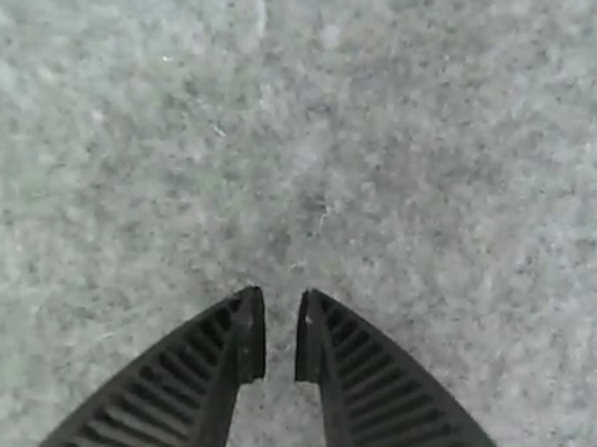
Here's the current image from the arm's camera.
Give the depth of point (58,174) relative to the camera. -> 12.2cm
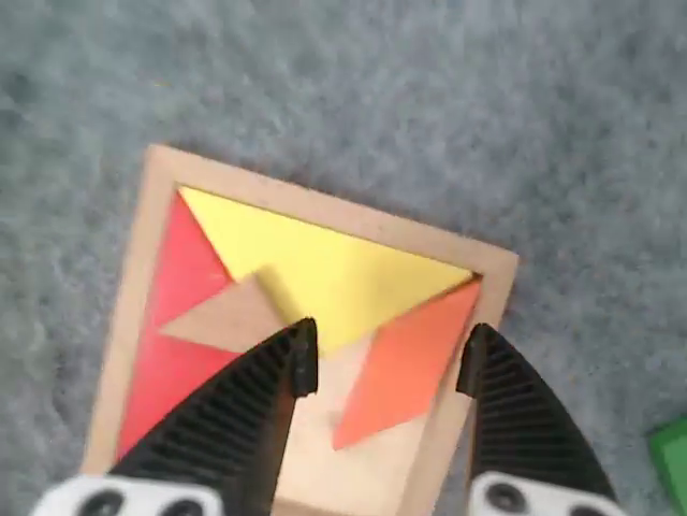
Give the depth of point (546,103) relative to the camera. -> 16.1cm
